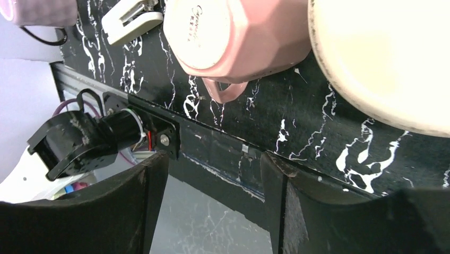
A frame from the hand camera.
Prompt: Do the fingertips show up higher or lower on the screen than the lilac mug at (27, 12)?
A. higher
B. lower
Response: B. lower

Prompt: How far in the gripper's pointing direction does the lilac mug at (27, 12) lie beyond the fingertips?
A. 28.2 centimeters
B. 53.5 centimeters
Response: A. 28.2 centimeters

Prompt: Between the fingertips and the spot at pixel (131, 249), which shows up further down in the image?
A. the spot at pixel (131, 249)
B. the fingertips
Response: A. the spot at pixel (131, 249)

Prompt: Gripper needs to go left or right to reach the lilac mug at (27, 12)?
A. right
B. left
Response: B. left

